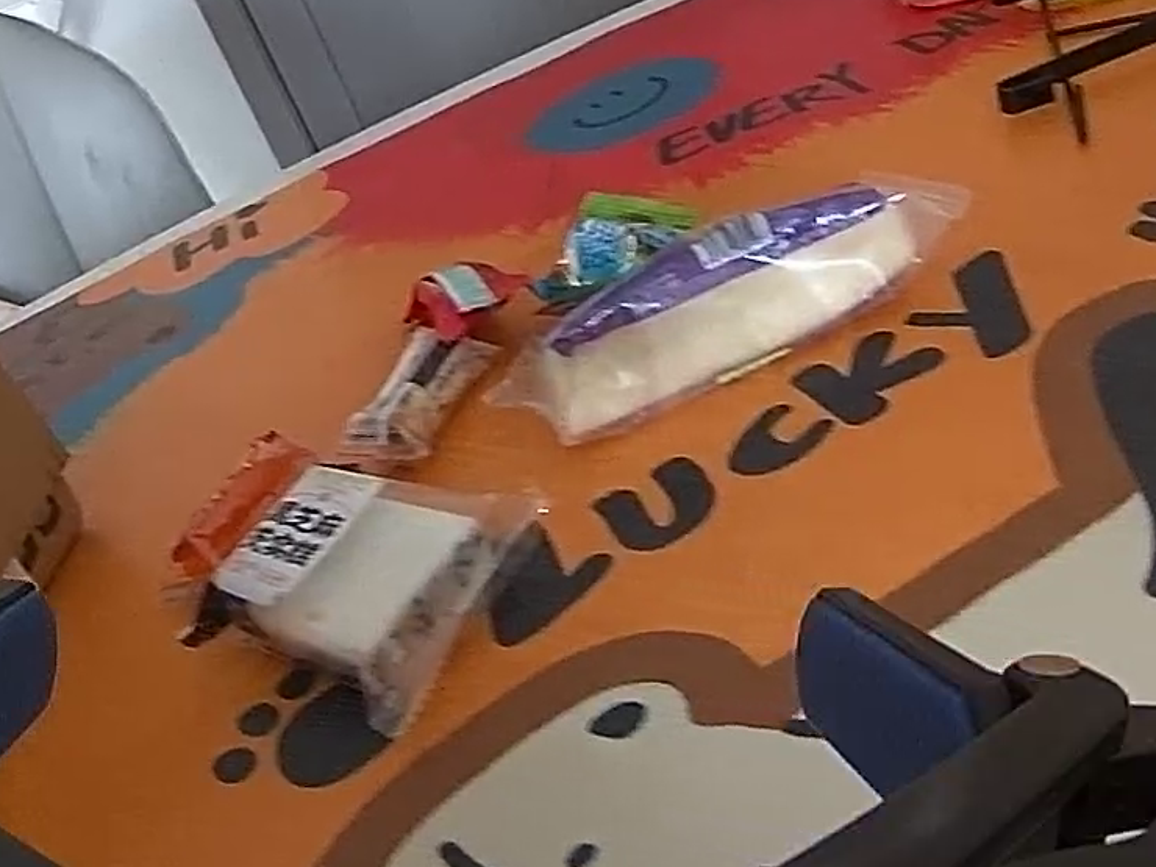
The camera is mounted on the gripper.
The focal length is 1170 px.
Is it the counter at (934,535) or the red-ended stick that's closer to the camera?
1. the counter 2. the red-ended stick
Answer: 1
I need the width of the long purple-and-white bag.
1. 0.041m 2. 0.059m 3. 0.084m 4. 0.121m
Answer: 1
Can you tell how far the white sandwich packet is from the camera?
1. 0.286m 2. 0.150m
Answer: 1
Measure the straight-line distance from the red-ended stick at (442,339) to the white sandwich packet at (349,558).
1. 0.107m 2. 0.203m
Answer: 1
